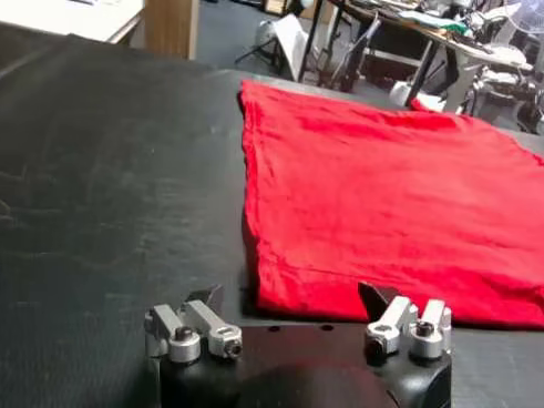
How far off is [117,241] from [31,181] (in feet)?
0.311

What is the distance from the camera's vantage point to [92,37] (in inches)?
24.74

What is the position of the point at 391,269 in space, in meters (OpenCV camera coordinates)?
(0.096, 0.053, 0.289)

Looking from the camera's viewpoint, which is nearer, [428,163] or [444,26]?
[428,163]

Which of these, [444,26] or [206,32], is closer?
[444,26]

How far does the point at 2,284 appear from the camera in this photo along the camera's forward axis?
211 mm

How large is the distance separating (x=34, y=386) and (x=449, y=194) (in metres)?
0.409

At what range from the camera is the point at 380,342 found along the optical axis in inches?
6.02

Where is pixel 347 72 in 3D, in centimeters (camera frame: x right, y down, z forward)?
(47.1, -81.6, 225.8)

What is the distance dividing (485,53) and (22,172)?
1779 mm

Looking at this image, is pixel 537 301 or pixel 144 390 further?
pixel 537 301

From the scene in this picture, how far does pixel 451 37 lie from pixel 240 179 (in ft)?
5.652

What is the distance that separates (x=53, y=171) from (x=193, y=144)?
0.438 feet

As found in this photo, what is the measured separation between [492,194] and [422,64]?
219.0 centimetres

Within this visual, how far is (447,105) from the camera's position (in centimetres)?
179.1

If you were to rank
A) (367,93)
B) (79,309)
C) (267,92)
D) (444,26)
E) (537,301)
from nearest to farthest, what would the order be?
(79,309) → (537,301) → (267,92) → (444,26) → (367,93)

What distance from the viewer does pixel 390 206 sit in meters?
0.367

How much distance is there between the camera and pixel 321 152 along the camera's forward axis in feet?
1.415

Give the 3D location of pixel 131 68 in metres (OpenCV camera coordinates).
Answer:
(-0.196, -0.189, 0.510)

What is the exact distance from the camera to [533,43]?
1.837m

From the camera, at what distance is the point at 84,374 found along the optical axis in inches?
7.19

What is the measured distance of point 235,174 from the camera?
35.7 cm

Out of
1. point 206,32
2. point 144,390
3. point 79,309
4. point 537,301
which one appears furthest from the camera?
point 206,32
